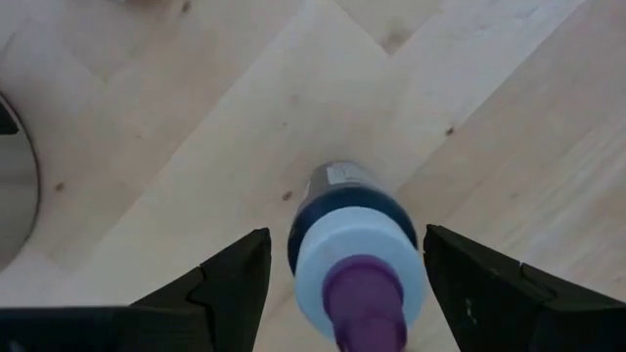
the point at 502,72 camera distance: 15.6 cm
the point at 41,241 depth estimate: 16.5 cm
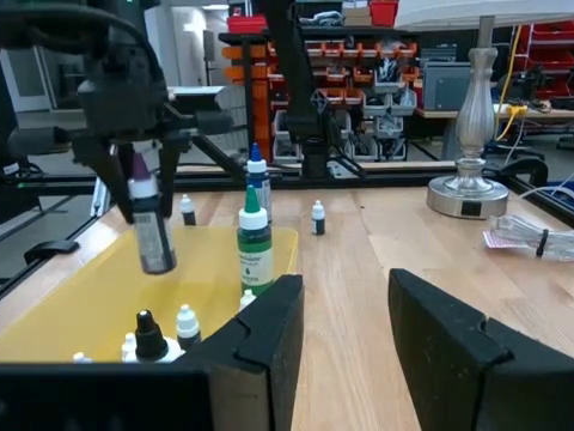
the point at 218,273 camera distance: 43.5 cm
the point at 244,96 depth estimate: 261.1 cm
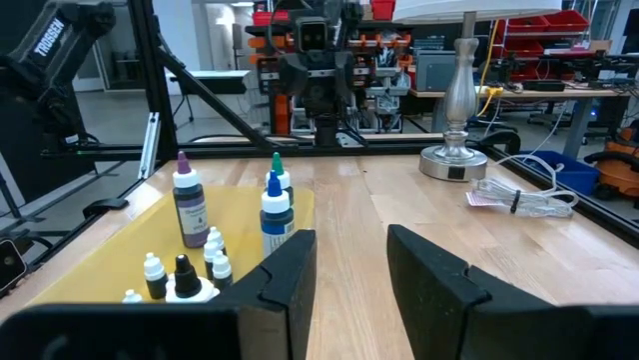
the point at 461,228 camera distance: 44.2 cm
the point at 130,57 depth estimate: 470.0 cm
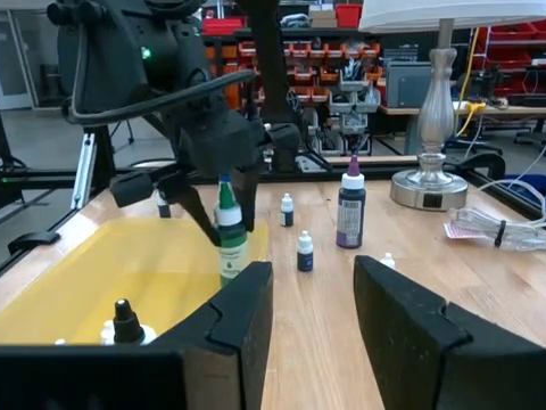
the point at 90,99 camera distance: 25.5 cm
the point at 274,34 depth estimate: 56.3 cm
